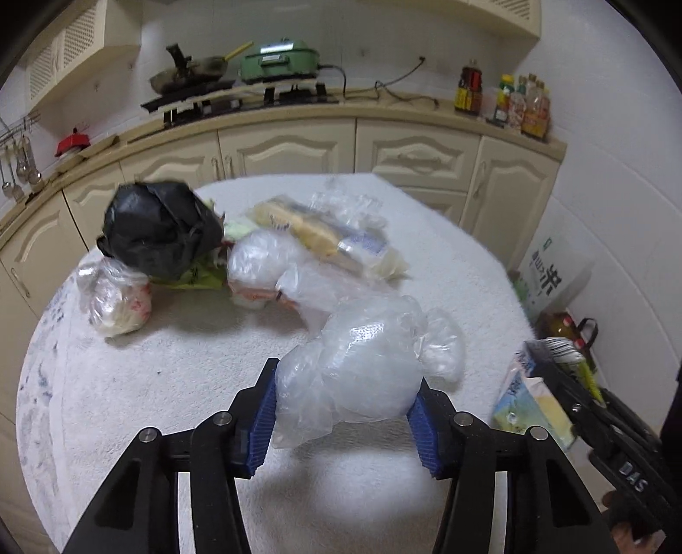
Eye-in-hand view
Which of the surface at (185,453) and the surface at (492,336) is at the greater distance from the camera?

the surface at (492,336)

Estimate the distance from the camera to the surface at (357,140).

27.1 inches

The surface at (220,309) vs the surface at (237,455): is the first one nearer the camera?

nope

Does the surface at (109,320) fall at a range of less than 3 inches from the camera?

nope

